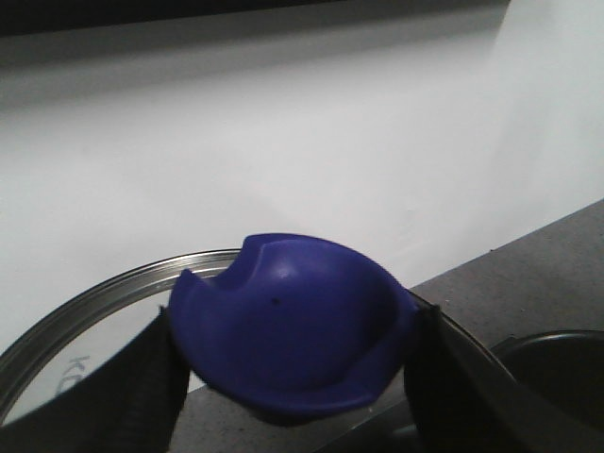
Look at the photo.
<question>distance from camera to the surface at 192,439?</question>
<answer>~36.0 centimetres.</answer>
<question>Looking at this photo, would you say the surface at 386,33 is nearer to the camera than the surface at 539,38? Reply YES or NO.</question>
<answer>YES.</answer>
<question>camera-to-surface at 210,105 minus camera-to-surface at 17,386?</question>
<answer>~15.8 centimetres.</answer>
